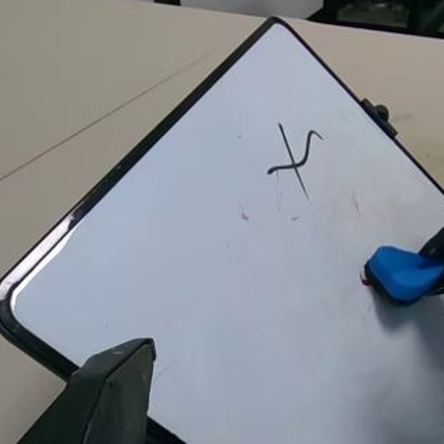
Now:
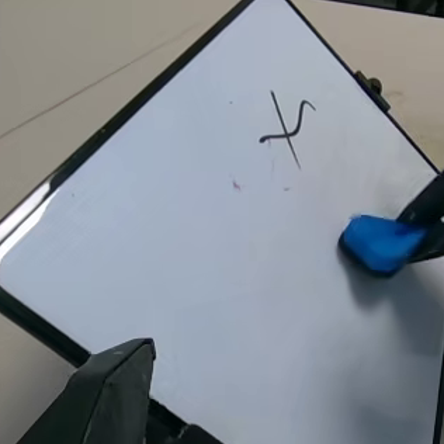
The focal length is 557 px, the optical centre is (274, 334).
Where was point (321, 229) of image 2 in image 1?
[335, 258]
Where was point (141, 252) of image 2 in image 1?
[153, 285]
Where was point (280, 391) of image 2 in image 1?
[289, 417]
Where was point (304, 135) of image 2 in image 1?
[311, 165]
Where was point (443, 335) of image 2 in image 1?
out of view
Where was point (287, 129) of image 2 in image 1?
[294, 160]
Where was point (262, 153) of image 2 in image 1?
[270, 185]
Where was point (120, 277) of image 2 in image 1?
[133, 310]
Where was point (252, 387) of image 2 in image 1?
[262, 414]
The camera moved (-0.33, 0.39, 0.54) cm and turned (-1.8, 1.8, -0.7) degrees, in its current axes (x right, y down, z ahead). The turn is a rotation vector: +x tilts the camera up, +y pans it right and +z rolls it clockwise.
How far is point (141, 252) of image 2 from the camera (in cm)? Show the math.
In image 1: (153, 285)
Lens distortion: small
Corrected for the turn = (153, 285) rotated by (1.8, -1.8, 0.7) degrees = (135, 265)
Shift in y = 265 - 252 = 13 px
Pixels from centre = 265 - 334 = -69 px
Depth = (focal length * move down - pixels from centre * move ahead) / shift = (557 * 0.39 - (-69) * 0.54) / 13 = (217.23 - (-37.26)) / 13 = 254.49 / 13 = 19.6 cm
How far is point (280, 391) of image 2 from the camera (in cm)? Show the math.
In image 1: (289, 417)
Lens distortion: small
Corrected for the turn = (289, 417) rotated by (1.8, -1.8, 0.7) degrees = (271, 399)
Shift in x = 271 - 280 = -9 px, too small to triangulate
Estimated depth ~ 21.0 cm
